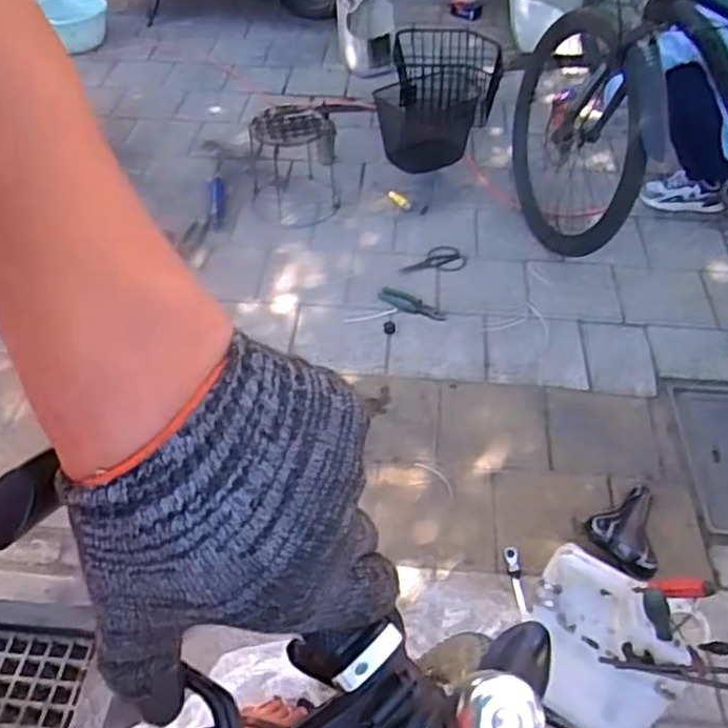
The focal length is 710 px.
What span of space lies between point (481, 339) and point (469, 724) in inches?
60.96

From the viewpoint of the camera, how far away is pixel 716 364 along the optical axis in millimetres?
1738

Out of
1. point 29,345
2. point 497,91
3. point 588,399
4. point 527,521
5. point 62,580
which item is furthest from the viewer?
point 497,91

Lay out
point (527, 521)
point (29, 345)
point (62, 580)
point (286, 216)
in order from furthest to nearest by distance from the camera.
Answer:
point (286, 216) > point (527, 521) > point (62, 580) > point (29, 345)

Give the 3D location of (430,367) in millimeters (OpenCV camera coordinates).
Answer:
(161, 9, 1726)

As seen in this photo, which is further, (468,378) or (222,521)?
(468,378)

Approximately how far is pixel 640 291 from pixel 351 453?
72.42 inches

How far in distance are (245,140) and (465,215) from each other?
2.588 feet

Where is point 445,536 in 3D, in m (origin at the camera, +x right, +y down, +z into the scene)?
(0.165, 0.347, 1.444)

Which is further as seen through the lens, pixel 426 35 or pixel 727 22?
pixel 426 35

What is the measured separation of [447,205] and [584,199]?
1.345 ft

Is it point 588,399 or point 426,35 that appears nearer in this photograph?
point 588,399

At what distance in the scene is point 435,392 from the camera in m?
1.662

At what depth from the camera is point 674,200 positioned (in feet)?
6.985

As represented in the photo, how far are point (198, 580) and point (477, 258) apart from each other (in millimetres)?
1851

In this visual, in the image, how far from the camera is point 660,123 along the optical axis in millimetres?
1559

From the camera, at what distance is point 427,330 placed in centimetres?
180.6

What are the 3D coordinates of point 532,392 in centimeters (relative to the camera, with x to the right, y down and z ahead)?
(39.3, 6.7, 166.2)

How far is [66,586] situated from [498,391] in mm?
988

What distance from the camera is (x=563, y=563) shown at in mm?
1037

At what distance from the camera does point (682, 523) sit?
1.424 m

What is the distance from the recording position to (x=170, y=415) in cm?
22.5

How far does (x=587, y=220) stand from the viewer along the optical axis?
2075 millimetres
